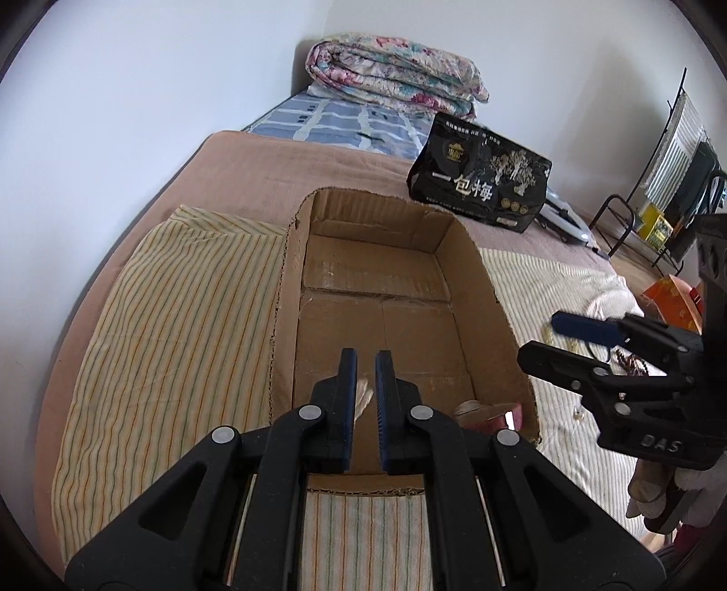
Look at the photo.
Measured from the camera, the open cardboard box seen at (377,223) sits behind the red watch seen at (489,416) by 15.2 cm.
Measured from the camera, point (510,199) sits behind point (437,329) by 14.9 cm.
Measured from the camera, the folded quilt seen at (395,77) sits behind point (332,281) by 59.2 cm.
